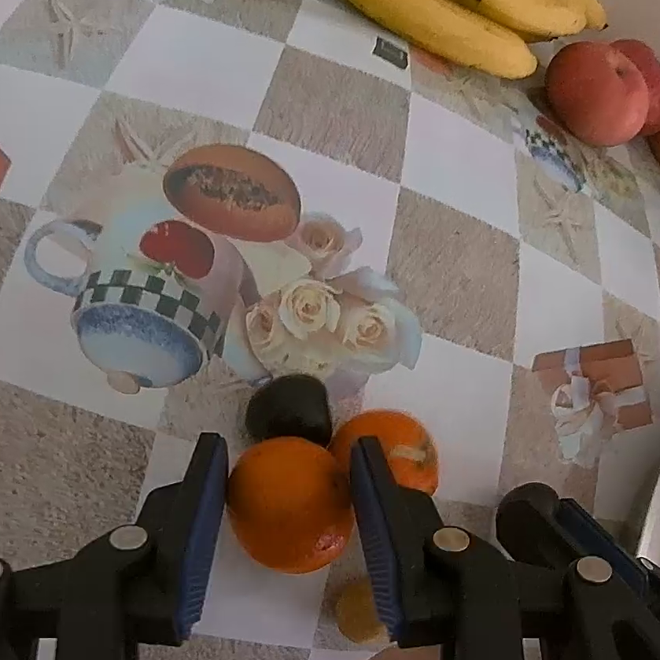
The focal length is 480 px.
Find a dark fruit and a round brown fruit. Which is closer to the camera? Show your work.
Dark fruit: pixel (294, 407), depth ≈ 13.7 cm
Round brown fruit: pixel (595, 91), depth ≈ 22.5 cm
Depths: 13.7 < 22.5
Answer: dark fruit
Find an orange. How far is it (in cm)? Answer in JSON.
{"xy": [289, 510], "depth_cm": 11.1}
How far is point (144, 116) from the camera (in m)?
0.176
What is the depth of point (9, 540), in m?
0.121
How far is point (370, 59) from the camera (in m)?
0.219
